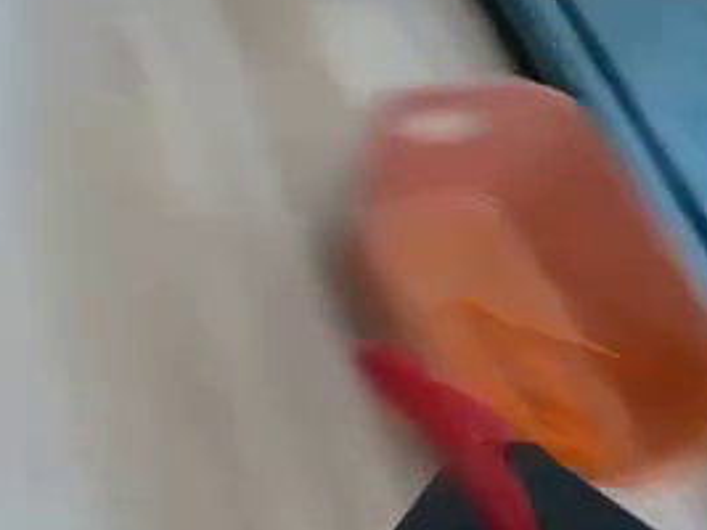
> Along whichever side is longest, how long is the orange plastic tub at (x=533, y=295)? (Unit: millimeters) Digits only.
157
